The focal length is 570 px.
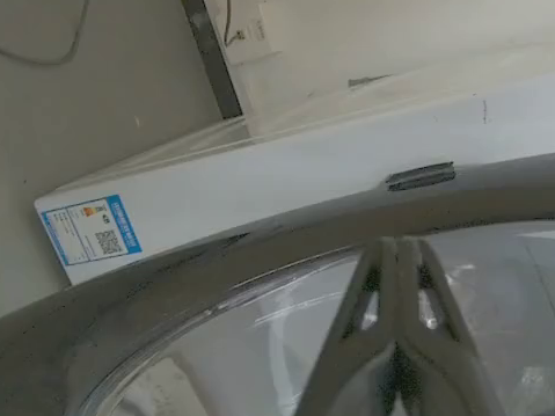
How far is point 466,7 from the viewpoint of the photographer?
0.978 meters

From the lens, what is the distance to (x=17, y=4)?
0.810 m

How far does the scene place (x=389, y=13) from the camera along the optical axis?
1.040 metres

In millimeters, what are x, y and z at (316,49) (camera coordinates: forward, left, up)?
(1119, -77, 306)

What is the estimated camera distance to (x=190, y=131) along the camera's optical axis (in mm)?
1089

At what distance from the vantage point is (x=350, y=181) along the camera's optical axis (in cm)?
53.1

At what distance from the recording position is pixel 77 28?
892 mm

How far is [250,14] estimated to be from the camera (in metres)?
1.150

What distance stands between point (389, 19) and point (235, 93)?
35.1 centimetres

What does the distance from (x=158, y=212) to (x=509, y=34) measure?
27.35 inches

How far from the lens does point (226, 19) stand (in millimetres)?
1173

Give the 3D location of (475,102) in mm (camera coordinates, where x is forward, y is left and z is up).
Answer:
(468, -167, 91)

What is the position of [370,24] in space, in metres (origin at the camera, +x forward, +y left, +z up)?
(1.062, -0.171, 0.343)

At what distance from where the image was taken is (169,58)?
107.8 cm
